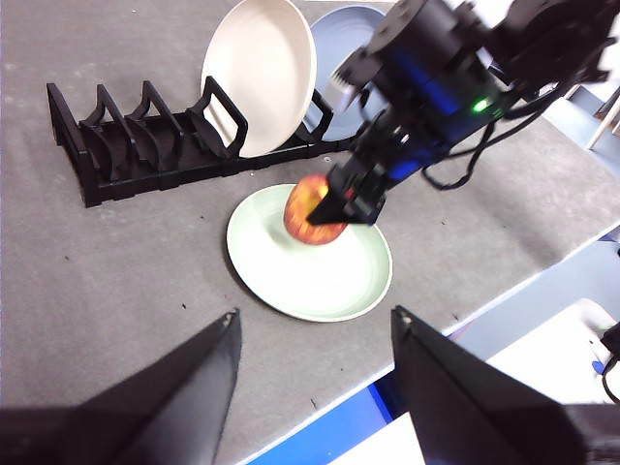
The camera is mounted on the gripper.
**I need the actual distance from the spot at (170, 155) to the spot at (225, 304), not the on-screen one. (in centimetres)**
19.7 centimetres

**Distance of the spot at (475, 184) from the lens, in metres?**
It's 0.744 metres away.

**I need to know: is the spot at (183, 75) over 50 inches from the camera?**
No.

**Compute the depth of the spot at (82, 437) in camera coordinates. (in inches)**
The camera is 2.2 inches from the spot at (82, 437).

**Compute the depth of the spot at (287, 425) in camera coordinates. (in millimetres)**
Roughly 400 millimetres.

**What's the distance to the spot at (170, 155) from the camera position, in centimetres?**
Around 52.5 centimetres.

